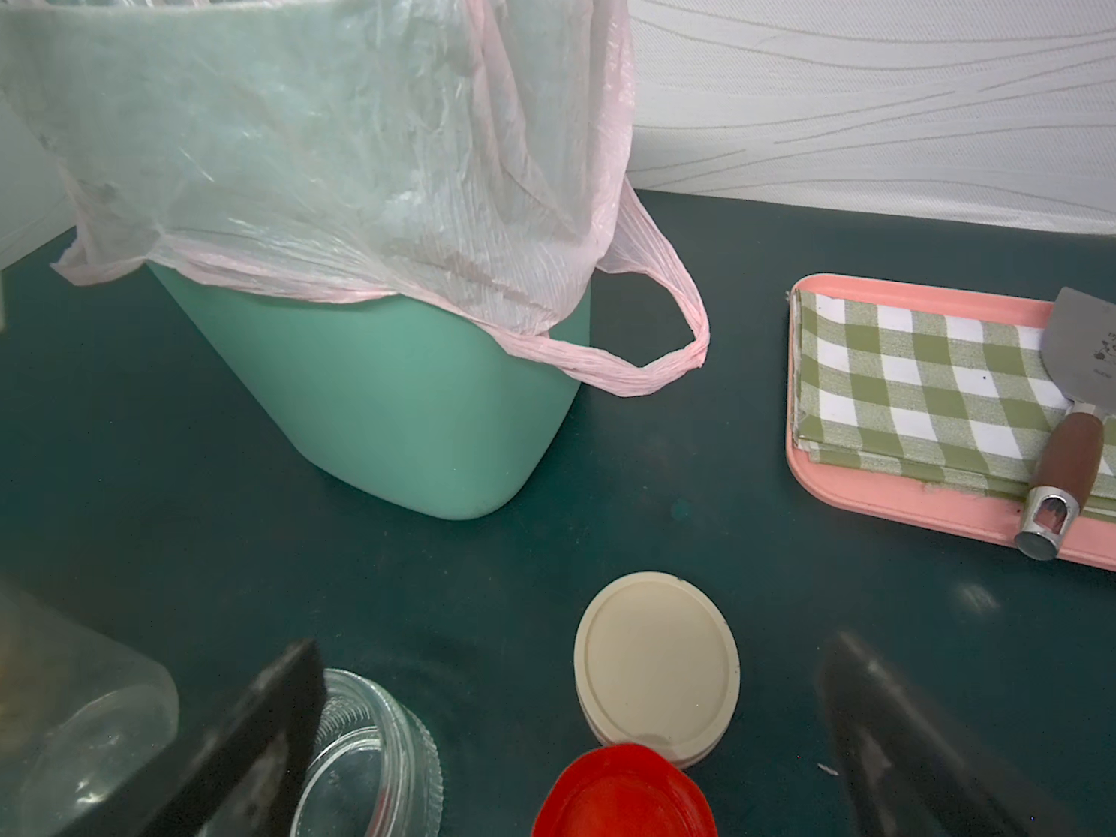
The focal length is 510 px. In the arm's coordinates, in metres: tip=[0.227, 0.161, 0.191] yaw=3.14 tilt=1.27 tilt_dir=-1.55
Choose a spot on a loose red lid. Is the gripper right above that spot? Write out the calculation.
Loose red lid: pixel (623, 798)
Where the gripper would land: (597, 818)
Offset right in the image ≈ 0.011 m
Offset up in the image ≈ 0.006 m
Image right, in the arm's axes = (cos(yaw), sin(yaw)) = (cos(3.14), sin(3.14)) = (-1.000, 0.002)
Image up, in the arm's axes = (-sin(yaw), cos(yaw)) = (-0.002, -1.000)
Move = offset right · image right + offset up · image up = 0.011 · (-1.000, 0.002) + 0.006 · (-0.002, -1.000) = (-0.011, -0.006) m
New position = tip + move = (0.227, 0.161) + (-0.011, -0.006) = (0.216, 0.155) m
Distance to move = √((-0.011)² + (-0.006)²) = 0.013 m
Lined up (within 0.02 m)? 0.013 < 0.02, so yes
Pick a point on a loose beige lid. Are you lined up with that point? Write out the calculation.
Loose beige lid: pixel (656, 665)
Where the gripper would land: (597, 818)
Offset right in the image ≈ 0.031 m
Offset up in the image ≈ 0.055 m
Image right, in the arm's axes = (cos(yaw), sin(yaw)) = (cos(3.14), sin(3.14)) = (-1.000, 0.002)
Image up, in the arm's axes = (-sin(yaw), cos(yaw)) = (-0.002, -1.000)
Move = offset right · image right + offset up · image up = 0.031 · (-1.000, 0.002) + 0.055 · (-0.002, -1.000) = (-0.031, -0.055) m
New position = tip + move = (0.227, 0.161) + (-0.031, -0.055) = (0.196, 0.106) m
Distance to move = √((-0.031)² + (-0.055)²) = 0.063 m
Lined up (within 0.02 m)? 0.063 ≥ 0.02, so no
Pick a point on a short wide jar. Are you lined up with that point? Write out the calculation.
Short wide jar: pixel (368, 766)
Where the gripper would land: (597, 818)
Offset right in the image ≈ -0.108 m
Offset up in the image ≈ 0.020 m
Image right, in the arm's axes = (cos(yaw), sin(yaw)) = (cos(3.14), sin(3.14)) = (-1.000, 0.002)
Image up, in the arm's axes = (-sin(yaw), cos(yaw)) = (-0.002, -1.000)
Move = offset right · image right + offset up · image up = -0.108 · (-1.000, 0.002) + 0.020 · (-0.002, -1.000) = (0.108, -0.020) m
New position = tip + move = (0.227, 0.161) + (0.108, -0.020) = (0.335, 0.141) m
Distance to move = √(0.108² + (-0.020)²) = 0.110 m
Lined up (within 0.02 m)? 0.110 ≥ 0.02, so no
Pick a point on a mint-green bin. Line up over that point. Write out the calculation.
Mint-green bin: pixel (389, 409)
Where the gripper would land: (597, 818)
Offset right in the image ≈ -0.093 m
Offset up in the image ≈ 0.135 m
Image right, in the arm's axes = (cos(yaw), sin(yaw)) = (cos(3.14), sin(3.14)) = (-1.000, 0.002)
Image up, in the arm's axes = (-sin(yaw), cos(yaw)) = (-0.002, -1.000)
Move = offset right · image right + offset up · image up = -0.093 · (-1.000, 0.002) + 0.135 · (-0.002, -1.000) = (0.093, -0.135) m
New position = tip + move = (0.227, 0.161) + (0.093, -0.135) = (0.320, 0.026) m
Distance to move = √(0.093² + (-0.135)²) = 0.164 m
Lined up before the move (within 0.02 m)? 0.164 ≥ 0.02, so no
